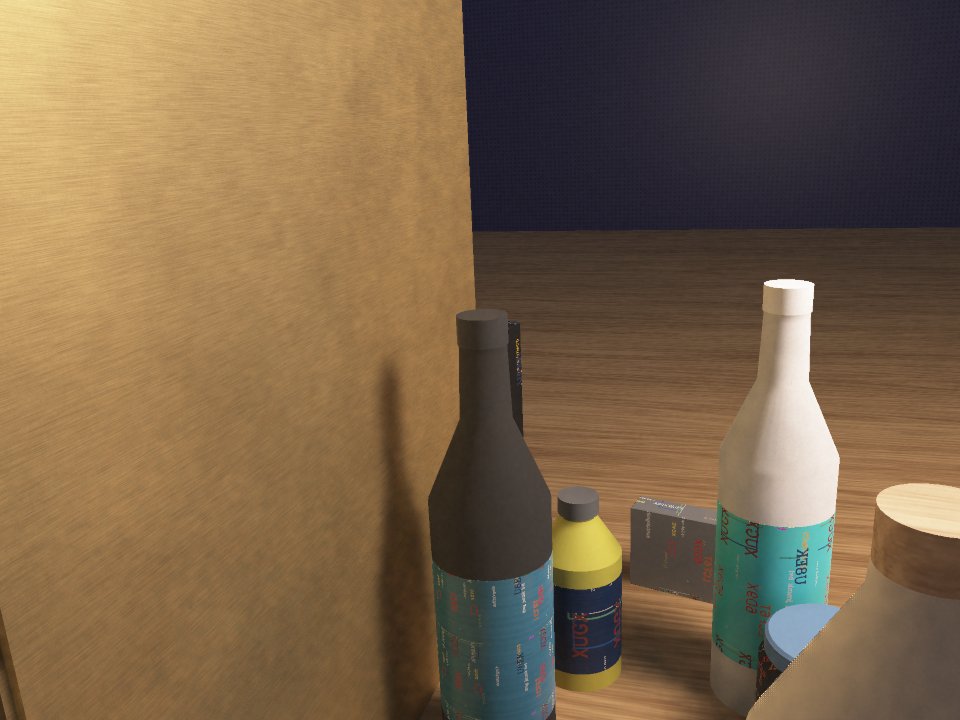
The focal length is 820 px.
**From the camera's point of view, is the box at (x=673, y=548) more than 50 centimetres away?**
Yes.

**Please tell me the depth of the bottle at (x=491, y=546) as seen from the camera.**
Around 47 centimetres.

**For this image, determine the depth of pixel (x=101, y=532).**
Around 28 centimetres.

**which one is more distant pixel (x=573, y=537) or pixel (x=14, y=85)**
Pixel (x=573, y=537).

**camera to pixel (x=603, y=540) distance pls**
Around 59 centimetres.

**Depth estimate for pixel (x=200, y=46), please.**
Around 32 centimetres.

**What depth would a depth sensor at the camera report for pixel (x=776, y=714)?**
Around 22 centimetres.

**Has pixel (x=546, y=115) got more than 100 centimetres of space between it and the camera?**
Yes.

